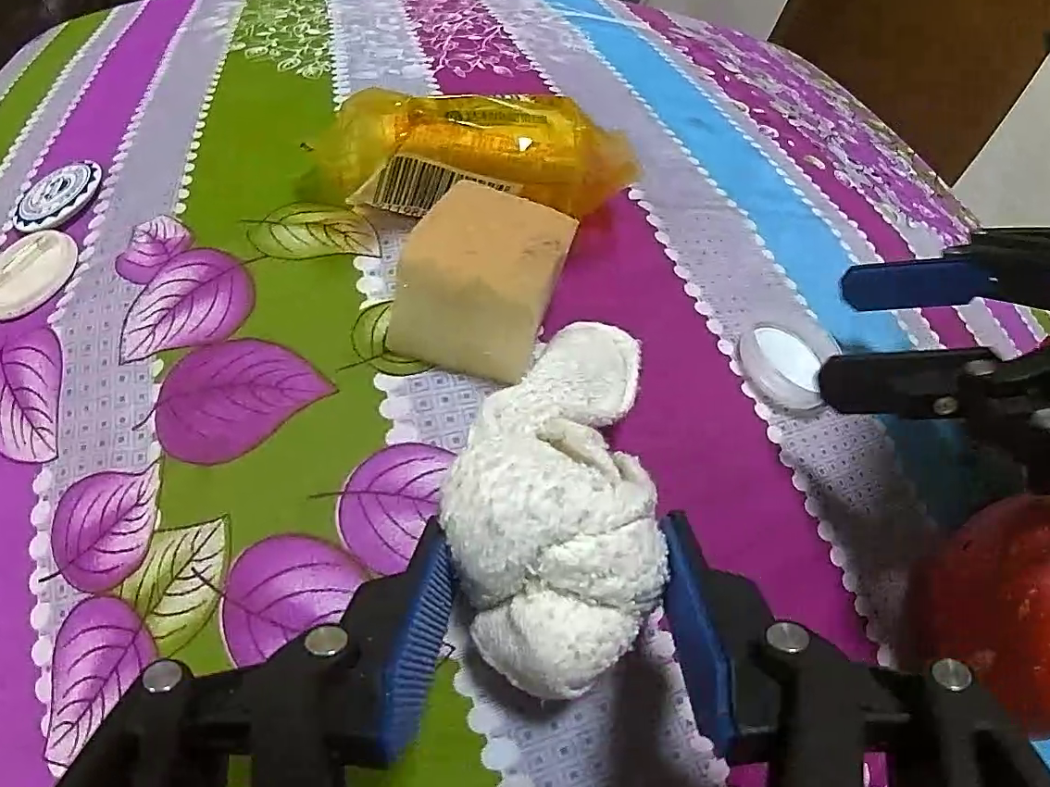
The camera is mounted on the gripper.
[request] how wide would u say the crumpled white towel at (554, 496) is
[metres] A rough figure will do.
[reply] Somewhere near 0.04 metres.
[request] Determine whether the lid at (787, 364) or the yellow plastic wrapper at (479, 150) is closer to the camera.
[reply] Closer: the yellow plastic wrapper
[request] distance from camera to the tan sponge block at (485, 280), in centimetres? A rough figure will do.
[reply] Depth: 13 centimetres.
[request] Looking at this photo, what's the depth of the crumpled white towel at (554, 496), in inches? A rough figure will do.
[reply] It's 4 inches away.
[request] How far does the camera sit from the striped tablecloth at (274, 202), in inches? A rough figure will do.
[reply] Estimated at 7 inches.
